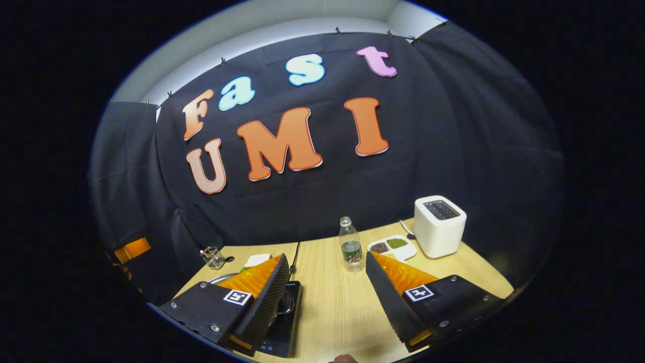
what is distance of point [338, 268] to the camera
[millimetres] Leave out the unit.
457
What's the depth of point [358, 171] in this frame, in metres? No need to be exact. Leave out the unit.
0.69
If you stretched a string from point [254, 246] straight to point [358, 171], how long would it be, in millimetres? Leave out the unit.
627
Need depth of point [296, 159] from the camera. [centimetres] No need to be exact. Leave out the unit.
66
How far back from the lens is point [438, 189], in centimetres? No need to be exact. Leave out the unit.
66
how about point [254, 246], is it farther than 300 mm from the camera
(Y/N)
Y
